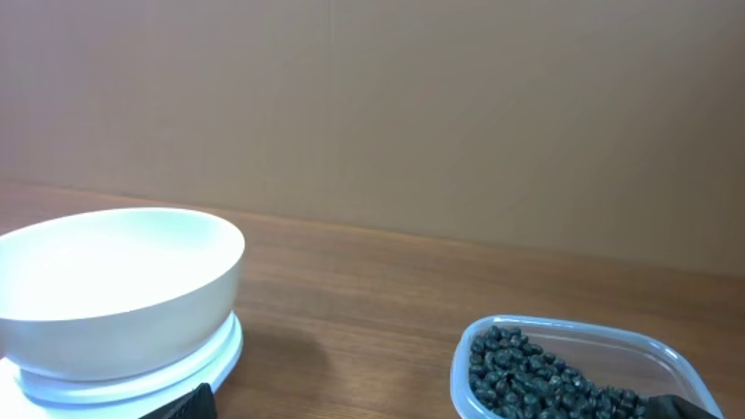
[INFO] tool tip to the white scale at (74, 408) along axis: 14.1 centimetres.
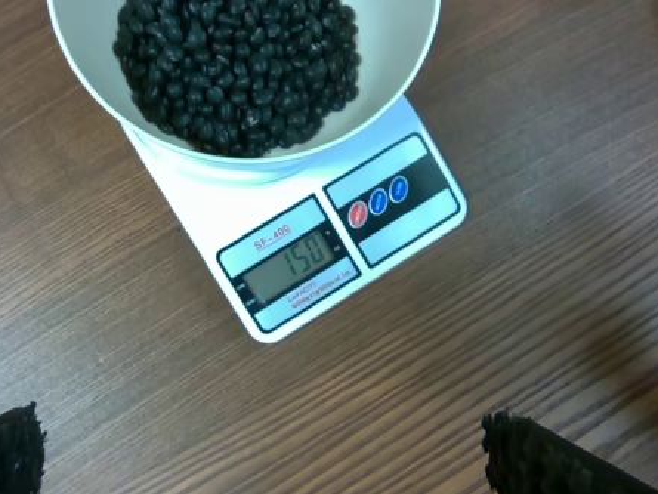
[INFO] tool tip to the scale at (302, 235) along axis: 18.7 centimetres.
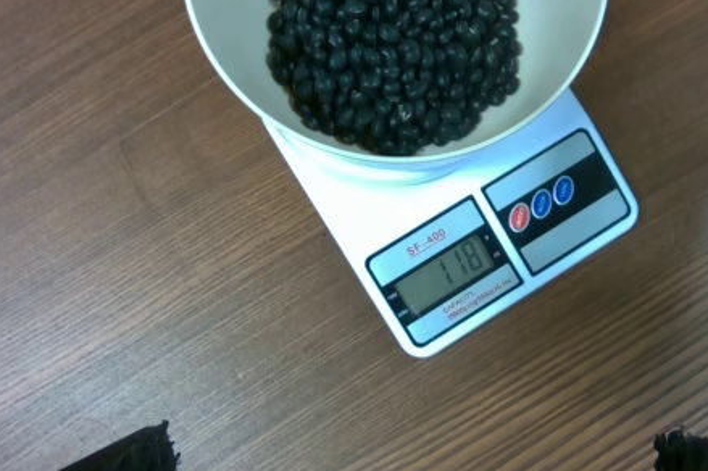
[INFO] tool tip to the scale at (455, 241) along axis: 18.7 centimetres.
